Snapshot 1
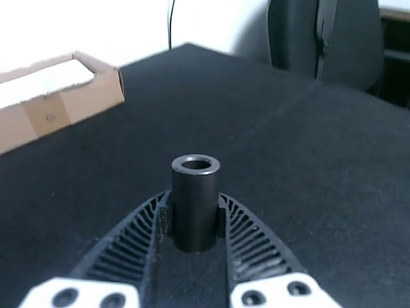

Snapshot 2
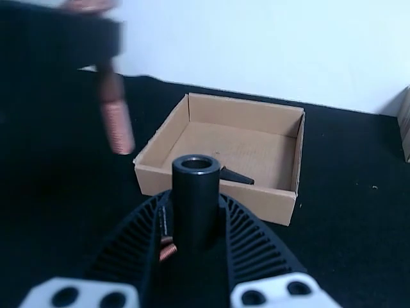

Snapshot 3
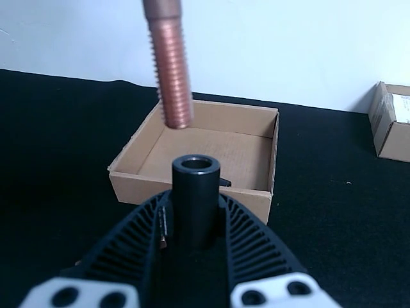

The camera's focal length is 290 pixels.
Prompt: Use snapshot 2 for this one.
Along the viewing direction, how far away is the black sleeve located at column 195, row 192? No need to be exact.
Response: 0.11 m

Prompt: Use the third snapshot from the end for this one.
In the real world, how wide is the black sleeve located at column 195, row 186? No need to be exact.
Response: 0.02 m

